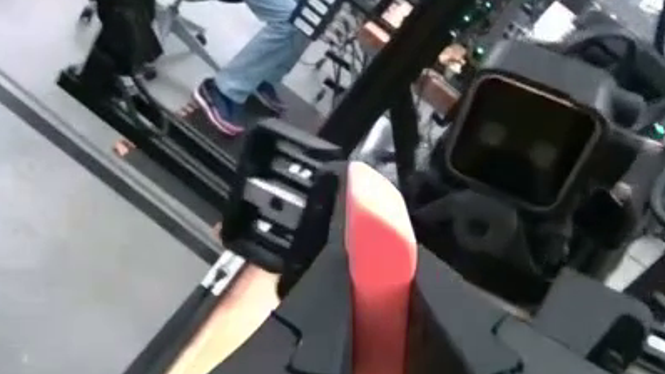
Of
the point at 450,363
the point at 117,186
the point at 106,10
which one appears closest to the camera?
the point at 450,363

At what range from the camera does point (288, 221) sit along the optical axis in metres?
0.21

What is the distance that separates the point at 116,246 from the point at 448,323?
162.5 centimetres

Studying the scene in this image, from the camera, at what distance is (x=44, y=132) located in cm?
171.4

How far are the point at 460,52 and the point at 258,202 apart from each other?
5.815 ft

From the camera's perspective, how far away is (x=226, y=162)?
62.6 cm

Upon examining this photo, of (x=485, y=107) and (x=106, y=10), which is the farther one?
(x=106, y=10)

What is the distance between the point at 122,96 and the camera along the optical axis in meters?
0.58

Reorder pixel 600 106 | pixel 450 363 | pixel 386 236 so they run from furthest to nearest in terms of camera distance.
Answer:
pixel 600 106
pixel 386 236
pixel 450 363

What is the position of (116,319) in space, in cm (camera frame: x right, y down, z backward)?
(-55.4, 33.9, -138.3)

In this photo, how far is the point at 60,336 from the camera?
126.6cm

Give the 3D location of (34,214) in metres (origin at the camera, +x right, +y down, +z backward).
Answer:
(-0.813, 0.075, -1.465)

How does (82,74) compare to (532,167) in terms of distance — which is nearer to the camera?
(532,167)

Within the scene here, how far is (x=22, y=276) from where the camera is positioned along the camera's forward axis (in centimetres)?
131.6

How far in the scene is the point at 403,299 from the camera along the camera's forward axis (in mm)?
90

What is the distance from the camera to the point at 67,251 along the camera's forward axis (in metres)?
1.44

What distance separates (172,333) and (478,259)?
32.1 cm

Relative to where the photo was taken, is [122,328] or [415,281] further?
[122,328]

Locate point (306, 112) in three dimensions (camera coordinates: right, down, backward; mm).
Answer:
(-137, -391, -2845)

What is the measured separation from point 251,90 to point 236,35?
31.87 inches

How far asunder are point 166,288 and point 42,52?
109.8 centimetres

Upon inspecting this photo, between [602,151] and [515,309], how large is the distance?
6.0 cm

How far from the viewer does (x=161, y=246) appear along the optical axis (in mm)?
1663
